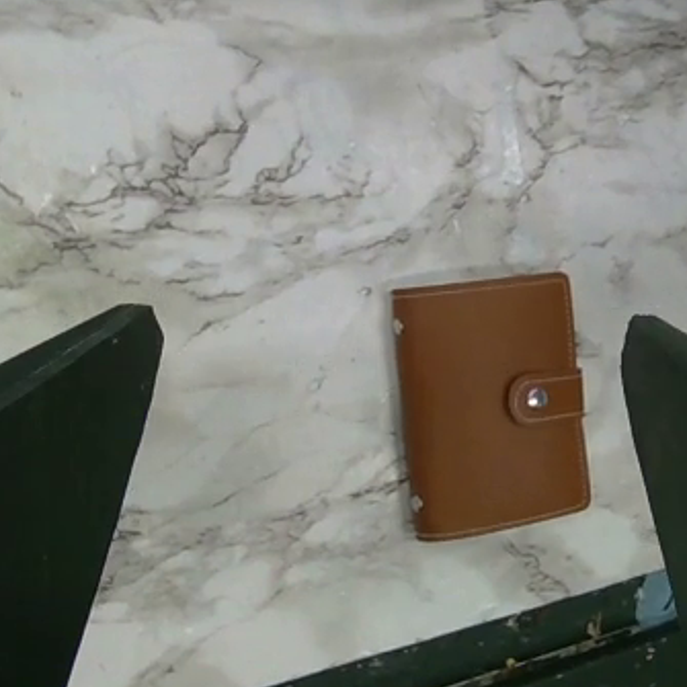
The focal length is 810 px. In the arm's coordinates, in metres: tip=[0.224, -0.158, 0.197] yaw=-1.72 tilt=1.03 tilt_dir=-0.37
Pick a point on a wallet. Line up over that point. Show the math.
Wallet: pixel (489, 378)
Spot straight below the gripper: (243, 332)
Error right in the picture ≈ 0.099 m
Error up in the picture ≈ -0.020 m
Picture right, in the arm's axes = (cos(yaw), sin(yaw)) = (cos(-1.72), sin(-1.72)) = (-0.149, -0.989)
Picture up, in the arm's axes = (-sin(yaw), cos(yaw)) = (0.989, -0.149)
Move = error right × picture right + error up × picture up = 0.099 × (-0.149, -0.989) + (-0.020) × (0.989, -0.149) = (-0.035, -0.095) m
Goal = tip + move = (0.224, -0.158) + (-0.035, -0.095) = (0.189, -0.253) m
Distance to move = √((-0.035)² + (-0.095)²) = 0.101 m
Lined up before moving (within 0.02 m)? 0.101 ≥ 0.02, so no
